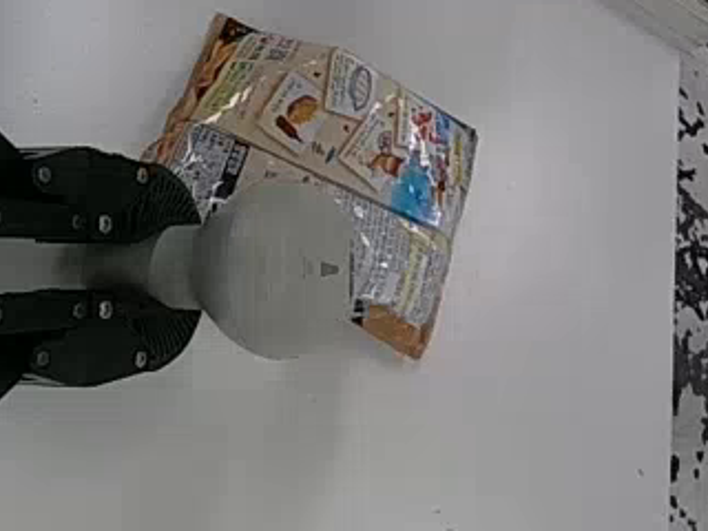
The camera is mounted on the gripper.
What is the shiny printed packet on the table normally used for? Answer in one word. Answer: Packaging
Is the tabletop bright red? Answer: No, it's white.
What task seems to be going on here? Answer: A gripper is holding a rounded, pale light-bulb-shaped object above a printed packet on a white surface.
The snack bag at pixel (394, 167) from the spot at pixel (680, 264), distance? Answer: Straight line: 169.4 centimetres.
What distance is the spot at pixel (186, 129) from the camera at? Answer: Around 25.3 centimetres.
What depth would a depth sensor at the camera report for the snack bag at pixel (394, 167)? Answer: 28.9 centimetres from the camera.
